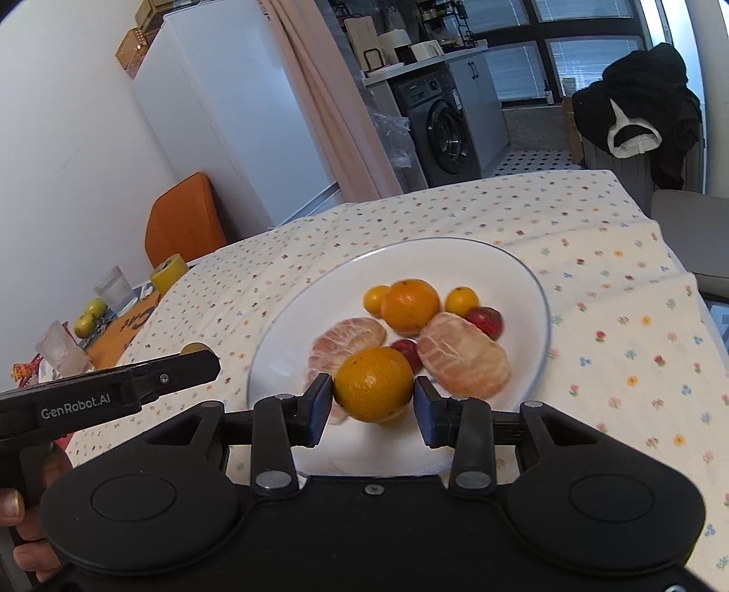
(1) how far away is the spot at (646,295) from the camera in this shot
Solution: 17.7 cm.
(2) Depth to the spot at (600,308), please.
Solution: 19.1 cm.
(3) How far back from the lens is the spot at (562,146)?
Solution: 208.0 cm.
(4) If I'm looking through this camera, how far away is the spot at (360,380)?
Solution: 12.9 cm.
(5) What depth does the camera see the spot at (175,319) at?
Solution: 46.1 cm.
